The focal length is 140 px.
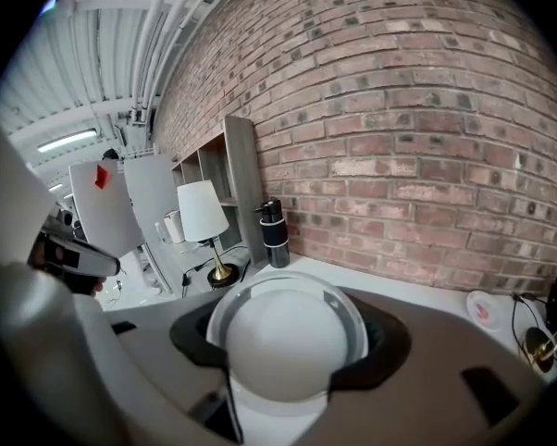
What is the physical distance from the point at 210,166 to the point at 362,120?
25.97 inches

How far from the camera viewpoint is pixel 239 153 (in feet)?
1.564

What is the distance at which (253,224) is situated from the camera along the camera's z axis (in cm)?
57.8

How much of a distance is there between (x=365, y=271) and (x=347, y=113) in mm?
495

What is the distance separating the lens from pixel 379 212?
0.334 meters

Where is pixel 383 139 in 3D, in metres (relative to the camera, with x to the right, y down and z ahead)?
(0.260, -0.209, 0.263)

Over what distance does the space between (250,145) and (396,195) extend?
20.83 inches

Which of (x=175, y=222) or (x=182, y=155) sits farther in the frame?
(x=182, y=155)

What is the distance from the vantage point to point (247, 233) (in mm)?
558

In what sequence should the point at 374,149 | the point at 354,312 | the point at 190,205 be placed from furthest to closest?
the point at 190,205, the point at 374,149, the point at 354,312

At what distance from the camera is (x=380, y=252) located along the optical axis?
1.198 feet

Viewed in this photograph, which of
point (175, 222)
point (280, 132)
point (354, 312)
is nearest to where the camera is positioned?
point (354, 312)

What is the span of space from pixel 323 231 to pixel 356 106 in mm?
398

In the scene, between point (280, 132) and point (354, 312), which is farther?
point (280, 132)

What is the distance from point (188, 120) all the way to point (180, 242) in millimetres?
965

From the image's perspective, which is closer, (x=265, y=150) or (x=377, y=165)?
(x=377, y=165)

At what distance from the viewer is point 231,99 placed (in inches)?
20.51

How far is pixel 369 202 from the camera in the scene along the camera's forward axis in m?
0.344

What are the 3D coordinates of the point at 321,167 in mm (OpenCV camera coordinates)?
(132, -170, 401)

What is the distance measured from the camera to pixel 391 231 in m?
0.327

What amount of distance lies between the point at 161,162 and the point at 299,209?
4.957ft

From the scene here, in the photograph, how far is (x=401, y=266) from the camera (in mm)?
332

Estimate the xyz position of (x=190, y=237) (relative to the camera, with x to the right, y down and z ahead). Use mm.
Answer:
(-278, 46, 402)
